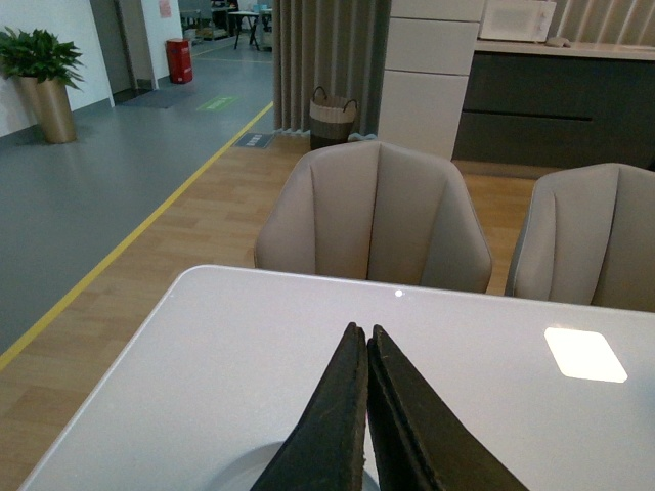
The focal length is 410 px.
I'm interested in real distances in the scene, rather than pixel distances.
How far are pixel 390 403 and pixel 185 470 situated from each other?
45.5 centimetres

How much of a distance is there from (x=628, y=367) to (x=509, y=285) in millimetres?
242

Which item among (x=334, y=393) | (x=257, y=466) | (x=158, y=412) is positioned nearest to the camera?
(x=334, y=393)

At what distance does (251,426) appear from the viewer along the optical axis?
1.607 feet

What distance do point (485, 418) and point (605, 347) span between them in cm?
25.7

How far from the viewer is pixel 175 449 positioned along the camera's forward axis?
0.464m

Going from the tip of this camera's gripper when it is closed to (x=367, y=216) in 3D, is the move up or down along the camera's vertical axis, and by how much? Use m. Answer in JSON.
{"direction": "up", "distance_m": 0.097}

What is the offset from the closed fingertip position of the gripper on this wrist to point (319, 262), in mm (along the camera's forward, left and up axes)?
(826, 24, -5)

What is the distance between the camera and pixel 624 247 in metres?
0.802

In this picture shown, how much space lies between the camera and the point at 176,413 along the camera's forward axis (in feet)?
1.660

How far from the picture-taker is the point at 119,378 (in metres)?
0.550

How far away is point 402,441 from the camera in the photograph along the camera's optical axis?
0.222 feet

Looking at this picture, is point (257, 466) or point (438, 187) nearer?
point (257, 466)

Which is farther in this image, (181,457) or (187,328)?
(187,328)

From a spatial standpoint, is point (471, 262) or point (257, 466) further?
point (471, 262)

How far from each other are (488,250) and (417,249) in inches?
6.02

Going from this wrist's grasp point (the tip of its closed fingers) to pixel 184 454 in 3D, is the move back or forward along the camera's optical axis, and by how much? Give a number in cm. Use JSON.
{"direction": "forward", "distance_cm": 35.6}

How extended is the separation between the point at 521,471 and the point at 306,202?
602mm

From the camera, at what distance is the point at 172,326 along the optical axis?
2.104 feet

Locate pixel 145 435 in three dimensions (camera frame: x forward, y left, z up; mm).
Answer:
(479, 214, -218)

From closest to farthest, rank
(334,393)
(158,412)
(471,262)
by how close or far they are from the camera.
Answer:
(334,393), (158,412), (471,262)

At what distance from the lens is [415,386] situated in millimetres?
76

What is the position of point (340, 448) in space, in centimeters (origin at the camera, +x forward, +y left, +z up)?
(6.2, -0.2, -3.0)

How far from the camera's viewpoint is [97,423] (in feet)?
1.607

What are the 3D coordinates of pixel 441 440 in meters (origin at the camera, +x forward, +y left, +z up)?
(0.064, -0.018, -0.030)

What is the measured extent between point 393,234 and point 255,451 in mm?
562

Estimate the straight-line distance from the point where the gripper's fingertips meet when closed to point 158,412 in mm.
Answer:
494
